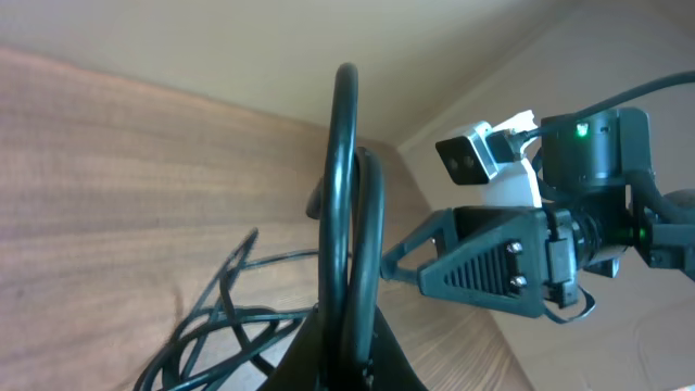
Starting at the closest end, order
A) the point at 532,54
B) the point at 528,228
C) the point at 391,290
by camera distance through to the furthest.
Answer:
the point at 528,228, the point at 391,290, the point at 532,54

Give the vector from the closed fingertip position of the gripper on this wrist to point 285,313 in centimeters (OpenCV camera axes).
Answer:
(-7.7, 11.1, 33.9)

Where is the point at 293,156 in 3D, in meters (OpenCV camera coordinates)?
(-0.101, -0.073, 0.655)

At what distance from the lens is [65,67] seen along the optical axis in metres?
0.42

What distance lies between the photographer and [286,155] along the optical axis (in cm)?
64.1

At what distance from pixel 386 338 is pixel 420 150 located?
0.97 m

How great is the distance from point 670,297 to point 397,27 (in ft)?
2.47

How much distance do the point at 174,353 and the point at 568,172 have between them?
373 millimetres

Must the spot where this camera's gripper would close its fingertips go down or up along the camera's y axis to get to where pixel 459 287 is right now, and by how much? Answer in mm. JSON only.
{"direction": "down", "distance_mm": 21}

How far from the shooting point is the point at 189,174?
0.46m

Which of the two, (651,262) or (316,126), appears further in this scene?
(316,126)

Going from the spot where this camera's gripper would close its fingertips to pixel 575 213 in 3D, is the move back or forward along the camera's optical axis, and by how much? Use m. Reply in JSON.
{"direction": "forward", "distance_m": 0.151}

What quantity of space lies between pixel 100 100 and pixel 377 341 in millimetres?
495

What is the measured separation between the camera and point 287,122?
70.6cm

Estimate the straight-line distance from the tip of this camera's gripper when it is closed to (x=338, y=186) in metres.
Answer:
0.04

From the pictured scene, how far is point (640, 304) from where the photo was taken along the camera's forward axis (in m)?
0.72

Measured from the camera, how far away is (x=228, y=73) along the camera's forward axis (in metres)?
0.55

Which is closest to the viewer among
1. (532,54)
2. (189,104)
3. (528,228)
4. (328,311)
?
(328,311)

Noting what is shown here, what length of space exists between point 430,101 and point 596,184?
684mm

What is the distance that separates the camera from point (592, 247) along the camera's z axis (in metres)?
0.25

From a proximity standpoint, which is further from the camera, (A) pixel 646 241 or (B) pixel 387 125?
(B) pixel 387 125

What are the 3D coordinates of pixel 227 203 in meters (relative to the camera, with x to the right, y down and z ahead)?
(-0.165, 0.010, 0.482)

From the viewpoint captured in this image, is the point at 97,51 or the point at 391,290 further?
the point at 391,290

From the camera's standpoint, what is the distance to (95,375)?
0.932ft

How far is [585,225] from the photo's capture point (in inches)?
9.68

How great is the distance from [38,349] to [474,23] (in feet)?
2.64

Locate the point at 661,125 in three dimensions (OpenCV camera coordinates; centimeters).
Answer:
(63.1, -14.3, 70.0)
